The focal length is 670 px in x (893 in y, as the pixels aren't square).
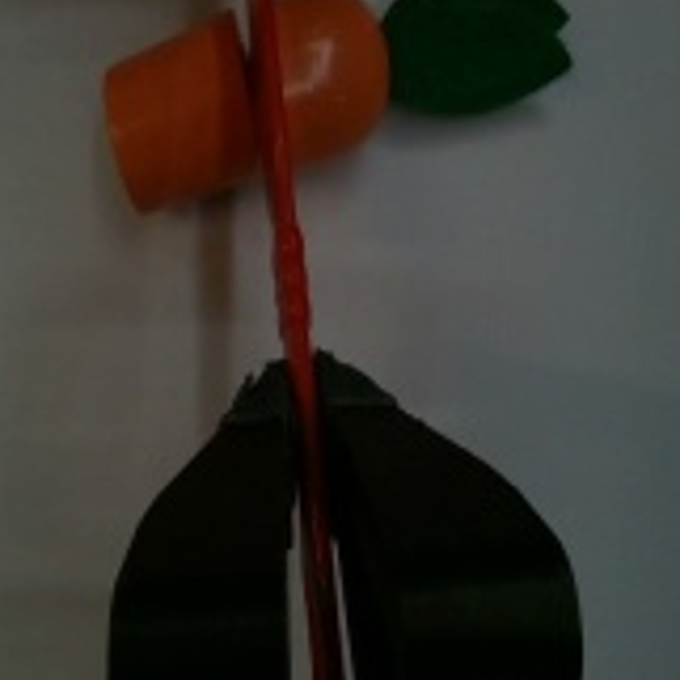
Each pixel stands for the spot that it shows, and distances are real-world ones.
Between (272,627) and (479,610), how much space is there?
22mm

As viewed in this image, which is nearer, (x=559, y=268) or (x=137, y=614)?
(x=137, y=614)

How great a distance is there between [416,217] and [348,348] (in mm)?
37

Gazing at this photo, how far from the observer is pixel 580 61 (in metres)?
0.214

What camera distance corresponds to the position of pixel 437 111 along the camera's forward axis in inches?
7.82

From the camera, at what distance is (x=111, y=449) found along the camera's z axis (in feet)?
0.623

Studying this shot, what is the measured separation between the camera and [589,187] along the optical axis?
210mm

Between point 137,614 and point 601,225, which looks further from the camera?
point 601,225

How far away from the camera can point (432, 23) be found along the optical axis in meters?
0.188

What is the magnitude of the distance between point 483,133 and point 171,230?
0.325 ft

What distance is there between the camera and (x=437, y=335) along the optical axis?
0.661 ft

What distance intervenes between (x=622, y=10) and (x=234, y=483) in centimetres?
18.8

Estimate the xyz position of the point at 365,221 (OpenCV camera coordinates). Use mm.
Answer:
(7, -27, 203)

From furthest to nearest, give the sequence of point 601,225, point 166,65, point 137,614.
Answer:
point 601,225 > point 166,65 > point 137,614

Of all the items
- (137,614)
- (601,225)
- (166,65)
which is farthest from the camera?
(601,225)

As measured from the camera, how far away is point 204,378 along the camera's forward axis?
19.4cm

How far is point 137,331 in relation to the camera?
0.636 feet

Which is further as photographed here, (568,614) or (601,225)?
(601,225)

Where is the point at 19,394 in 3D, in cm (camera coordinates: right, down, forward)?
(-9.5, 1.2, 18.9)

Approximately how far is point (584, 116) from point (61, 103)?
0.164 metres

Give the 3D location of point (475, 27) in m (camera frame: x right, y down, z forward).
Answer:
(0.038, -0.066, 0.189)

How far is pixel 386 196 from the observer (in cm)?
20.4

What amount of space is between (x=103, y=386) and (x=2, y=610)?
56 millimetres
